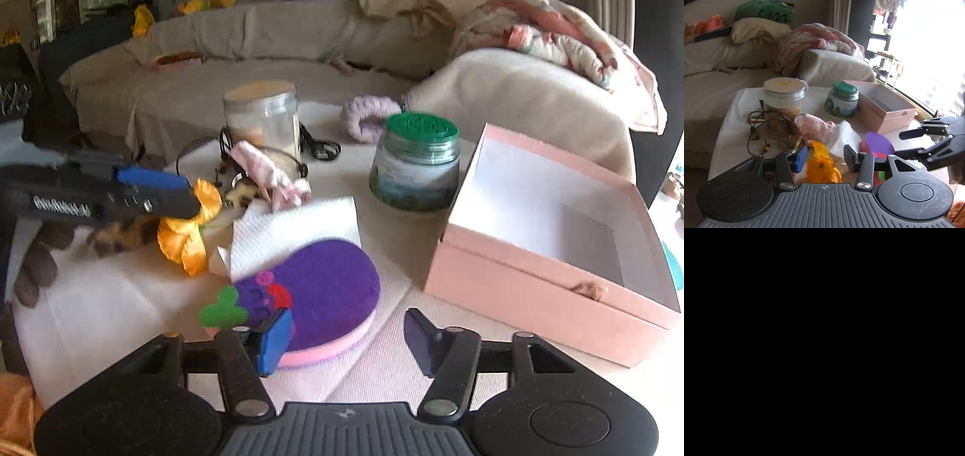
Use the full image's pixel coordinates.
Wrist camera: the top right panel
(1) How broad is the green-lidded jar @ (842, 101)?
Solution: Roughly 7.6 cm.
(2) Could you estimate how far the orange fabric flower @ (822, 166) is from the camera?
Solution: Roughly 14.4 cm.
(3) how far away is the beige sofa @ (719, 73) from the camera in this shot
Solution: Roughly 62.3 cm.
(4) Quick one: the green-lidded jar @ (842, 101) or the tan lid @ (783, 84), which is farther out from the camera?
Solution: The green-lidded jar.
